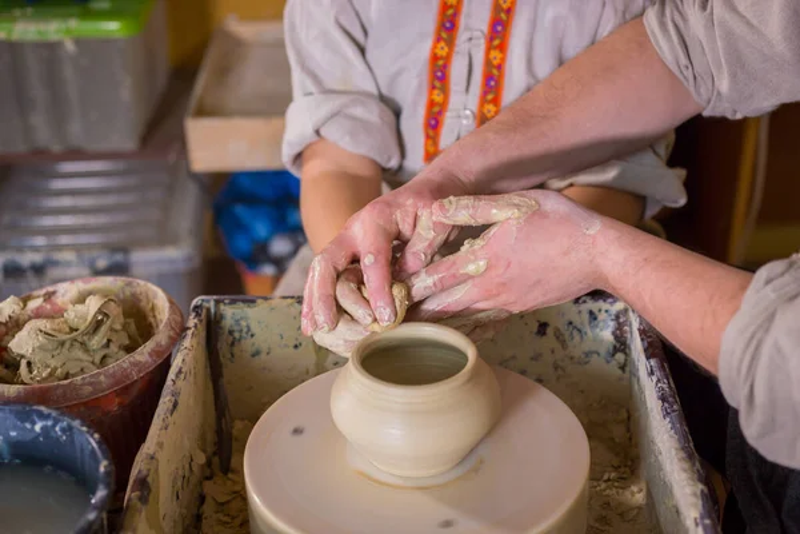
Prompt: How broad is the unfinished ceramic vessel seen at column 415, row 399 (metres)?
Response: about 0.135m

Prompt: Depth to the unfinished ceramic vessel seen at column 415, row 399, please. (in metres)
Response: about 1.070m

